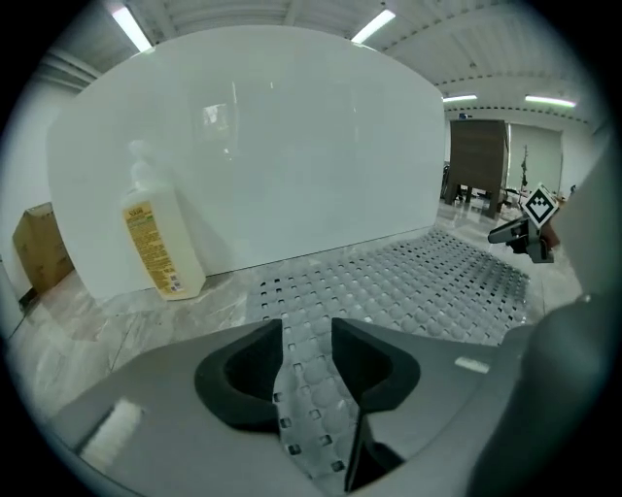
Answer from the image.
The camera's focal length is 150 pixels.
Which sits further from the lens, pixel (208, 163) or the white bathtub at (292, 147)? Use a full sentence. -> Comparing the white bathtub at (292, 147) with pixel (208, 163), the object at greater depth is the white bathtub at (292, 147).
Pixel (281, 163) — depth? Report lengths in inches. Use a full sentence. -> The camera sees pixel (281, 163) at a depth of 9.8 in.
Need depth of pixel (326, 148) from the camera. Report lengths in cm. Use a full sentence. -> The camera is separated from pixel (326, 148) by 26.2 cm.
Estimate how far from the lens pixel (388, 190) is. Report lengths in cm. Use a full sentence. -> The camera sees pixel (388, 190) at a depth of 35.4 cm.
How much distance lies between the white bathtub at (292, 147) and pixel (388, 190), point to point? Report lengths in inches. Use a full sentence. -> Going straight from the white bathtub at (292, 147) to pixel (388, 190) covers 10.7 in.
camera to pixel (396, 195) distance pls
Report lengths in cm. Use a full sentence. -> Measured from the camera, pixel (396, 195) is 37.1 cm away.
